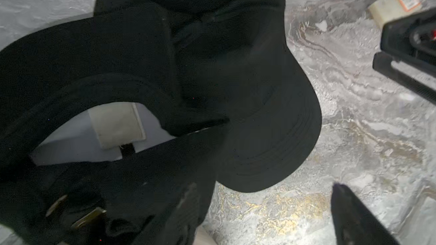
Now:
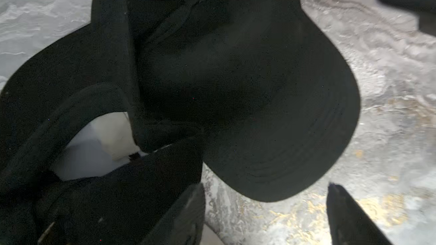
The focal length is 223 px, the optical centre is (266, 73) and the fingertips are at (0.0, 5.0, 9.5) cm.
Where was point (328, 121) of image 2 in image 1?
[299, 131]
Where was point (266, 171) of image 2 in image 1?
[250, 166]
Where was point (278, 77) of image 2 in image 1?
[267, 91]
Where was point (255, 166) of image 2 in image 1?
[241, 161]
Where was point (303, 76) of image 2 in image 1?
[284, 94]
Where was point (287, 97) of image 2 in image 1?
[271, 109]
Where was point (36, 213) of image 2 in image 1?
[37, 188]
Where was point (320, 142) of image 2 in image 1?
[292, 147]
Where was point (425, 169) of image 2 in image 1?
[357, 173]
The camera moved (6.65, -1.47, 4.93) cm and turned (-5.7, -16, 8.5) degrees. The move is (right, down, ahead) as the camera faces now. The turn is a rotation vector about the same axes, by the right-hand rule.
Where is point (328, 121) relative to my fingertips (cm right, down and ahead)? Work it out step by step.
Match in image 1: (299, 131)
Lens distortion: small
With the camera's turn undone = (299, 131) rotated by (5.7, 16, -8.5) degrees = (373, 101)
Shift in x = 373 - 328 = 45 px
Pixels from centre = 373 - 266 = 107 px
Depth = (focal length * move right - pixels from centre * move ahead) / shift = (223 * 6.65 - 107 * 4.93) / 45 = (1482.95 - 527.51) / 45 = 955.44 / 45 = 21.2 cm
Right of the camera ~ 5.9 cm
Down from the camera ~ 4.3 cm
Offset = (right, down, depth) - fingertips = (5.9, 4.3, 21.2) - (0.0, 5.0, 9.5) = (5.9, -0.7, 11.7) cm
Is that point where the fingertips would close? no
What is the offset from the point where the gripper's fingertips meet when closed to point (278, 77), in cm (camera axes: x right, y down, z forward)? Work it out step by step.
Match in image 1: (267, 91)
Lens distortion: small
With the camera's turn undone = (267, 91) rotated by (5.7, 16, -8.5) degrees = (332, 64)
Shift in x = 332 - 278 = 54 px
Pixels from centre = 332 - 266 = 66 px
Depth = (focal length * move right - pixels from centre * move ahead) / shift = (223 * 6.65 - 66 * 4.93) / 54 = (1482.95 - 325.38) / 54 = 1157.57 / 54 = 21.4 cm
Right of the camera = (x - centre x) * depth / focal length = (278 - 266) * 21.4 / 223 = 1.2 cm
Down from the camera = (y - centre y) * depth / focal length = (77 - 73) * 21.4 / 223 = 0.4 cm
Offset = (right, down, depth) - fingertips = (1.2, 0.4, 21.4) - (0.0, 5.0, 9.5) = (1.2, -4.6, 11.9) cm
Is that point where the fingertips would close? no
